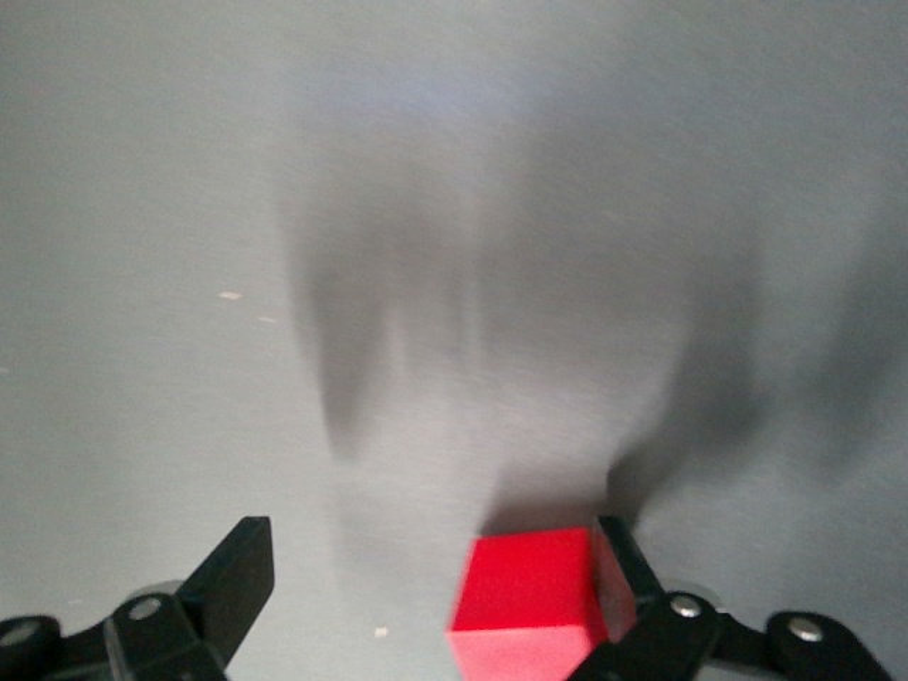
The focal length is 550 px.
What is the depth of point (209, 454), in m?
0.180
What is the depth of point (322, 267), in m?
0.146
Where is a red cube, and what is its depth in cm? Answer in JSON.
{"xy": [528, 620], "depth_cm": 12.8}
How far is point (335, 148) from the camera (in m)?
0.134
